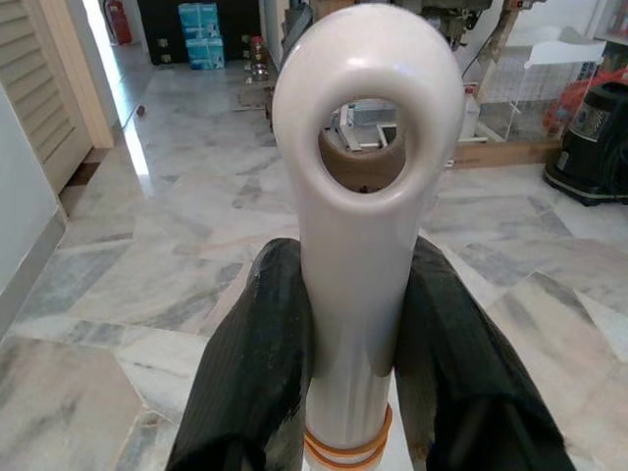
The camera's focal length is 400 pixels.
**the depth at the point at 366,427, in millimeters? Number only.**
97

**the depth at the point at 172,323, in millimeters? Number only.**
1068

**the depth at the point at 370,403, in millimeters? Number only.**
92

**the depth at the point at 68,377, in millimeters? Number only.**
936

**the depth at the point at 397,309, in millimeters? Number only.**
76

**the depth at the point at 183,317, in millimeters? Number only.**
1084

